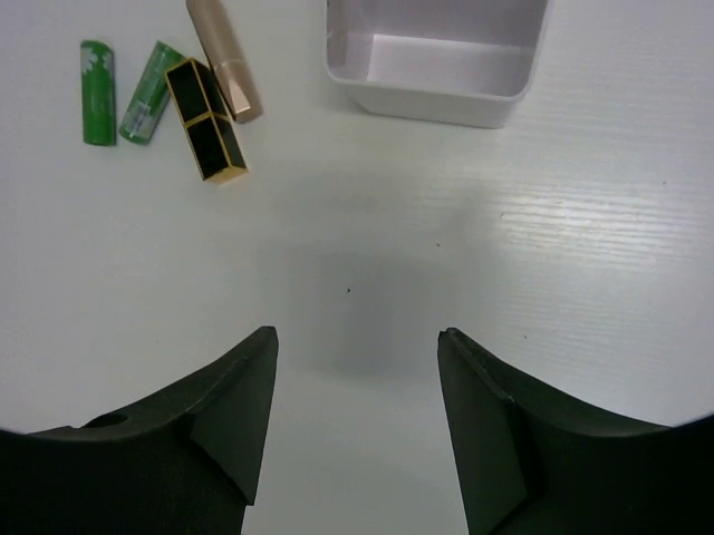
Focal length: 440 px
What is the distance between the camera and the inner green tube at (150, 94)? ~28.7 centimeters
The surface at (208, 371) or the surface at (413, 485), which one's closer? the surface at (208, 371)
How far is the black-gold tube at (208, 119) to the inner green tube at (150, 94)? ~5.1 centimeters
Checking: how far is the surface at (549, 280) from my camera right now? ~26.0 centimeters
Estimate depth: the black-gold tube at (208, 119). ~27.3 centimeters
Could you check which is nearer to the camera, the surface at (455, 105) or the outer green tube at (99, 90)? the surface at (455, 105)
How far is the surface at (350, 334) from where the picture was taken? ~29.2 centimeters
